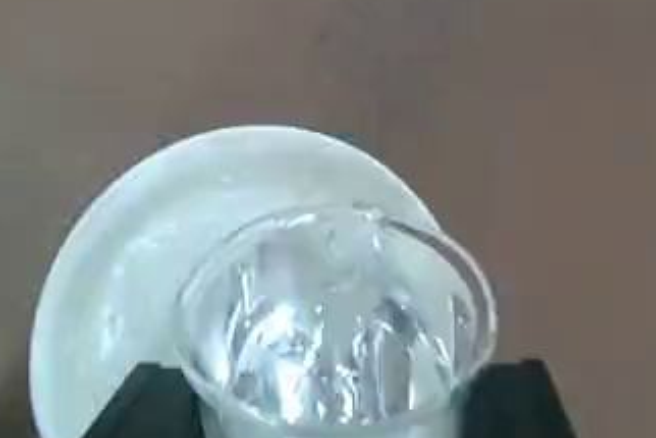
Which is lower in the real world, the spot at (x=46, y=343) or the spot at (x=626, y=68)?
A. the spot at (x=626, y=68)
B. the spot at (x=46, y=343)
A
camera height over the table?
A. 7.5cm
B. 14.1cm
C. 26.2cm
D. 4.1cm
C
